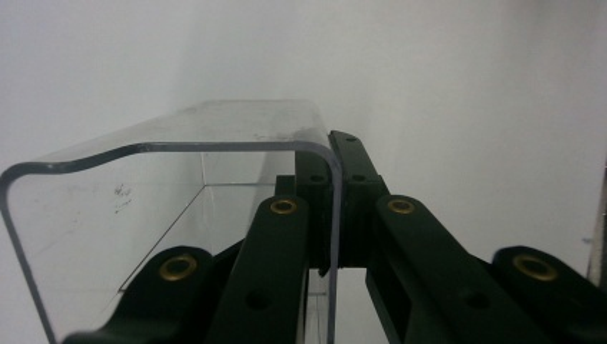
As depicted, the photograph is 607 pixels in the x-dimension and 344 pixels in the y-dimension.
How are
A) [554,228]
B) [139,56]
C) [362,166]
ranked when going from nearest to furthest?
[362,166], [554,228], [139,56]

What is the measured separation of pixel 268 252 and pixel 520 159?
196 mm

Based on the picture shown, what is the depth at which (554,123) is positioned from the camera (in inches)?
7.65

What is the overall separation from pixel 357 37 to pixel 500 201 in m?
0.140

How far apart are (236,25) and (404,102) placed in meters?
0.128

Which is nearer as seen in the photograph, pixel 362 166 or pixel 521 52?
pixel 362 166

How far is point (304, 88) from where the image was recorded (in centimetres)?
21.0

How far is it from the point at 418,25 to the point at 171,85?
175 millimetres

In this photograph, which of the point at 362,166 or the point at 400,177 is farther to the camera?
the point at 400,177

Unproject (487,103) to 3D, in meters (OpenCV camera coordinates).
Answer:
(0.118, -0.044, 0.199)

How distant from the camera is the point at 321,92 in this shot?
0.208 m

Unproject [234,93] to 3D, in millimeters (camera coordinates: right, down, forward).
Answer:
(-48, -54, 213)

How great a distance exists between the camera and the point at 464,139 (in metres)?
0.198

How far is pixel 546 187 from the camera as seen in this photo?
0.191 meters

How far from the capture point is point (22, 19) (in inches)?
9.01

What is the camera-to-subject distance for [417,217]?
7.4 cm

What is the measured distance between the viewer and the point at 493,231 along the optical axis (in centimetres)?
19.2
